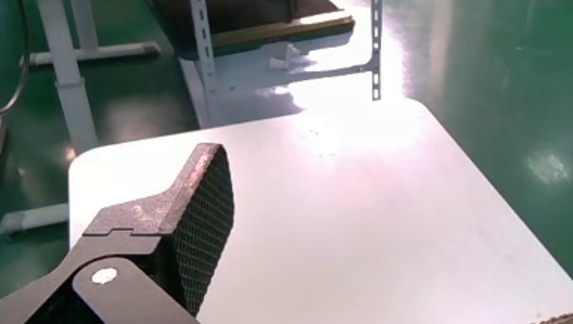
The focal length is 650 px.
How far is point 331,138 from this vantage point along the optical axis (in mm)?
1072

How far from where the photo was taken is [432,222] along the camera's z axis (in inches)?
34.72

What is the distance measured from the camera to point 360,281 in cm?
81.0

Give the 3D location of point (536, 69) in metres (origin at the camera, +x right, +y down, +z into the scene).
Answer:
(0.999, -0.371, 2.464)

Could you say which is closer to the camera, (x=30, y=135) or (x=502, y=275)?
(x=502, y=275)

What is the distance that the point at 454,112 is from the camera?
88.04 inches

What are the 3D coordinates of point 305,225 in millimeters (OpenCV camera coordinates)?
(30, 86, 907)

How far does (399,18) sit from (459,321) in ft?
7.65

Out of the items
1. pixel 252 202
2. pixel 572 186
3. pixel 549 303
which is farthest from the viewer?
pixel 572 186

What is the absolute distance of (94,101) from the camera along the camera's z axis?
2.39m

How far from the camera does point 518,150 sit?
204.0cm

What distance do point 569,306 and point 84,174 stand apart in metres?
0.71

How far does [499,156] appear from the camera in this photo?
2.02 meters

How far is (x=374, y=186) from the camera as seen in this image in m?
0.96

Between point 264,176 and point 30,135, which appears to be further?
point 30,135

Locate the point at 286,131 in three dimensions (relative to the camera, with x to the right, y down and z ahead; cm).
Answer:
(0.4, -5.2, 110.2)

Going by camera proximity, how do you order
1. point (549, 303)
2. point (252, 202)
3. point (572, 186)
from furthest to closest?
1. point (572, 186)
2. point (252, 202)
3. point (549, 303)

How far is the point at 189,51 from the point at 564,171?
3.855 ft

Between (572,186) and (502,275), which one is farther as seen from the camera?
(572,186)

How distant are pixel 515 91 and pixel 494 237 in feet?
5.41

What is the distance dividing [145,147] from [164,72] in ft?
4.94

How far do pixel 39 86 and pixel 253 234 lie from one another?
184.1 centimetres

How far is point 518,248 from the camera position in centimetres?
82.8
